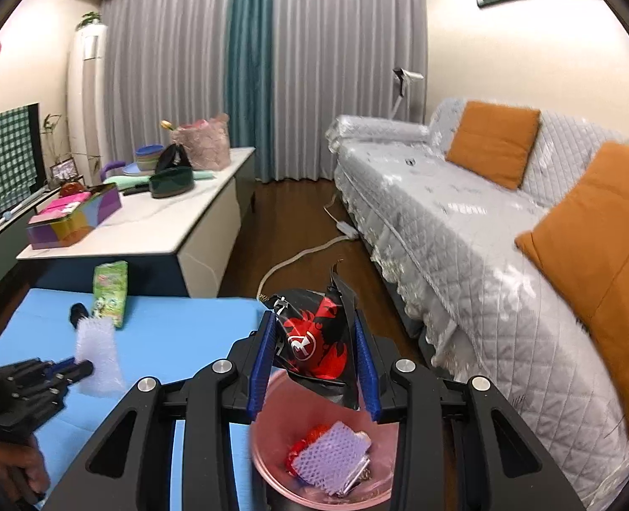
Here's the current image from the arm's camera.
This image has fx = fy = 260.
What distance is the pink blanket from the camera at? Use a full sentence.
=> I don't see the pink blanket anywhere in the frame.
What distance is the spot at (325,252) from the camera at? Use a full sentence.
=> The z-distance from the camera to the spot at (325,252) is 47.0 inches.
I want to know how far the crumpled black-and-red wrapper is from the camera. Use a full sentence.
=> The camera is separated from the crumpled black-and-red wrapper by 4.2 inches.
